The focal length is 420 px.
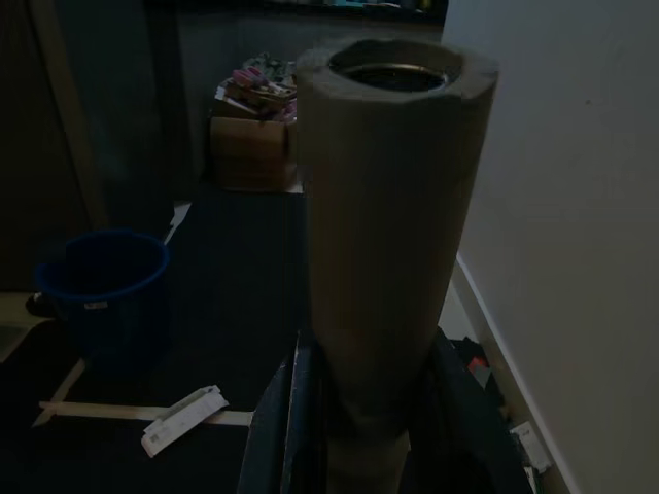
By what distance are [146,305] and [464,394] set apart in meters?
0.882

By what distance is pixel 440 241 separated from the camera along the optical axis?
0.204ft

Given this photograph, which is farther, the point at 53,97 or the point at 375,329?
the point at 53,97

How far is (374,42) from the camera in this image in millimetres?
69

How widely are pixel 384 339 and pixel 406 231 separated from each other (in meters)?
0.021

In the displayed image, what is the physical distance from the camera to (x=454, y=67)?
6.8 cm

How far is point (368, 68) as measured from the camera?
68 millimetres

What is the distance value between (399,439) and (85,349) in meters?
0.955

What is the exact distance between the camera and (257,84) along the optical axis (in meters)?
1.765

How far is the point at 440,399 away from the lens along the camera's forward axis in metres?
0.072

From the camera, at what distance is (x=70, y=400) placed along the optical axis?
0.852 m

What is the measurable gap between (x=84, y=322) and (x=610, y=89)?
39.40 inches

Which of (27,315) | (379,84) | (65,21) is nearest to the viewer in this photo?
(379,84)

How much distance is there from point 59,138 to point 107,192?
0.510 ft

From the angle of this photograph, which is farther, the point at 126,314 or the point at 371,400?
the point at 126,314

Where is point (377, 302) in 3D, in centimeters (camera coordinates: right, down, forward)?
(0.7, 0.9, 6.5)

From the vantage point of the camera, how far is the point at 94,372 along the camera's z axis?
91.4cm

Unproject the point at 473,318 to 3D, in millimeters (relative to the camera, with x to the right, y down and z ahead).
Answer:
(383, 207, 1121)

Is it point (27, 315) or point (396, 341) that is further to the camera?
point (27, 315)

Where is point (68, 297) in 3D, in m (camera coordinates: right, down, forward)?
(-0.481, 0.105, 0.773)

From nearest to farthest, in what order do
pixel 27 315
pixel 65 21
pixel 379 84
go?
1. pixel 379 84
2. pixel 65 21
3. pixel 27 315

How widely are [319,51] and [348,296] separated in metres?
0.038

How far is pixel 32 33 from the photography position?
2.649 ft
